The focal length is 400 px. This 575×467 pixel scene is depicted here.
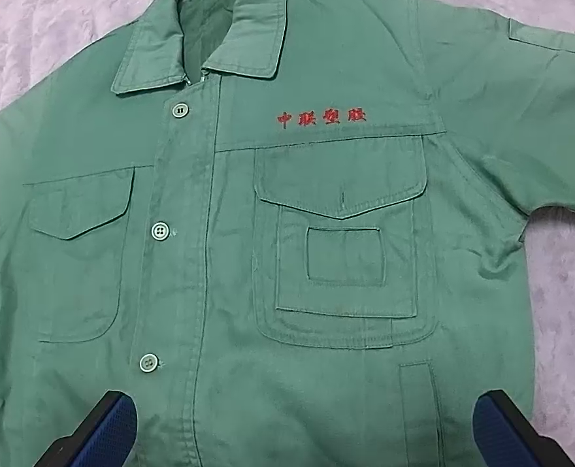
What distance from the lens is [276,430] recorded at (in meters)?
0.250

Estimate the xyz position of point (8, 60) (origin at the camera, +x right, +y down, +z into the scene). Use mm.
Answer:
(-409, -269, 449)

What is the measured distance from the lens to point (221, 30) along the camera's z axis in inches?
14.18

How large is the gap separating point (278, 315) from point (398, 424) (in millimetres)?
112

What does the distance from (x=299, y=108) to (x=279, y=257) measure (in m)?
0.123

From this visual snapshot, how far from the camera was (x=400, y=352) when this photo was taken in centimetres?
25.3

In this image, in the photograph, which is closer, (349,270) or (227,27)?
(349,270)

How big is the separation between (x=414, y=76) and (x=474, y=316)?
19.4 cm

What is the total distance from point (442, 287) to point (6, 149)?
0.499m

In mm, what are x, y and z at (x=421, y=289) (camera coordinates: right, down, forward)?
(93, 38, 268)

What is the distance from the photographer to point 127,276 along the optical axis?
317mm

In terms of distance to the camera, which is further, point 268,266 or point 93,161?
point 93,161

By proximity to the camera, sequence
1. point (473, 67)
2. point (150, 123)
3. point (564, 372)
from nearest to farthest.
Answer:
point (564, 372)
point (473, 67)
point (150, 123)

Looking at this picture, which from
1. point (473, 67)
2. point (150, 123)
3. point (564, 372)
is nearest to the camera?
point (564, 372)

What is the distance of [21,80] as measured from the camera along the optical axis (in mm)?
430

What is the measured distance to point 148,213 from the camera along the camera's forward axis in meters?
0.328

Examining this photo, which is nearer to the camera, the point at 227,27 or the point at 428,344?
the point at 428,344

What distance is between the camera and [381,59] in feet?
1.015

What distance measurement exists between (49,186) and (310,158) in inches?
10.58

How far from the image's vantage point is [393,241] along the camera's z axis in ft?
0.929

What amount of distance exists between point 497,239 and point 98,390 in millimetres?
329

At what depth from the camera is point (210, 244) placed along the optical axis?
1.018ft

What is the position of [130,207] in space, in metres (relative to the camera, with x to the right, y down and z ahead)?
(-0.138, -0.025, 0.337)
